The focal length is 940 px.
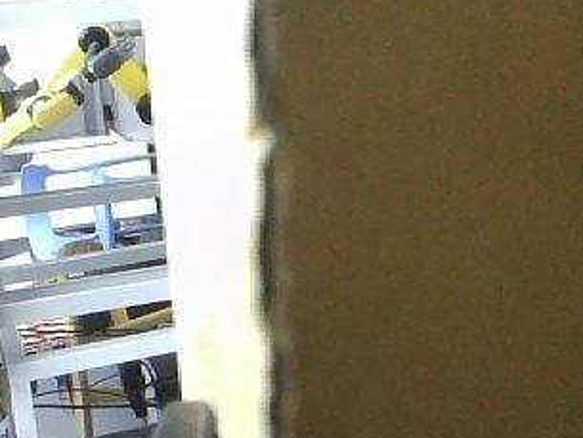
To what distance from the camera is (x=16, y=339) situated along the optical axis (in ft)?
6.306

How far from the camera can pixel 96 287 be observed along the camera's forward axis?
195.9 centimetres

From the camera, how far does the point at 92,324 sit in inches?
83.55

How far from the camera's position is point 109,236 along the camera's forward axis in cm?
343.3
